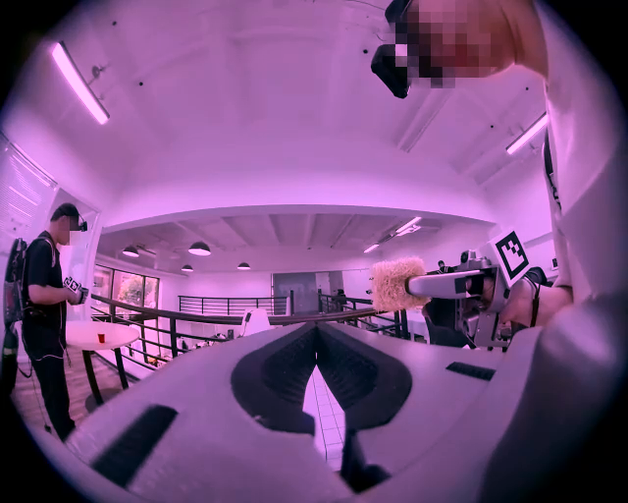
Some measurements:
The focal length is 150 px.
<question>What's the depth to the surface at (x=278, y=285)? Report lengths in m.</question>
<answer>Looking through the camera, the surface at (x=278, y=285) is about 6.46 metres away.</answer>
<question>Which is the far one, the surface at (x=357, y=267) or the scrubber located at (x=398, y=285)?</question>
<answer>Of the surface at (x=357, y=267) and the scrubber located at (x=398, y=285), the more remote from the camera is the surface at (x=357, y=267).</answer>
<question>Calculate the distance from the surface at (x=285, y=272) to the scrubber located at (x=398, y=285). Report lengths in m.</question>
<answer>The distance of the surface at (x=285, y=272) from the scrubber located at (x=398, y=285) is about 6.59 metres.</answer>
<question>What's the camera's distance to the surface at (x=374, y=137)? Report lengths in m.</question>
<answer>Looking through the camera, the surface at (x=374, y=137) is about 2.13 metres away.</answer>
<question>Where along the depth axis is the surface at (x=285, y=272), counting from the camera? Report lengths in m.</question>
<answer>The surface at (x=285, y=272) is at a depth of 6.53 metres.</answer>
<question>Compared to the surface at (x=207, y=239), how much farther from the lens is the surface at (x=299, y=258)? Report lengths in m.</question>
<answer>With the surface at (x=207, y=239) set to zero depth, the surface at (x=299, y=258) sits at 1.73 metres.</answer>
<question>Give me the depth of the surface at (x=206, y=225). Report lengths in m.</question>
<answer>The distance between the camera and the surface at (x=206, y=225) comes out to 4.19 metres.</answer>
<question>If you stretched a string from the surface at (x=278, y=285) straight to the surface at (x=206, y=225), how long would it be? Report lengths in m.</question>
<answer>distance from the surface at (x=278, y=285) to the surface at (x=206, y=225) is roughly 3.81 metres</answer>
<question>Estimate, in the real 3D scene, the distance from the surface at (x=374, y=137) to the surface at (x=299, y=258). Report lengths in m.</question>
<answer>distance from the surface at (x=374, y=137) to the surface at (x=299, y=258) is roughly 5.35 metres</answer>
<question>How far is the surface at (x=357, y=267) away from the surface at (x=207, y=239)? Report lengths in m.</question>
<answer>The segment joining the surface at (x=357, y=267) and the surface at (x=207, y=239) has a length of 6.34 metres.</answer>
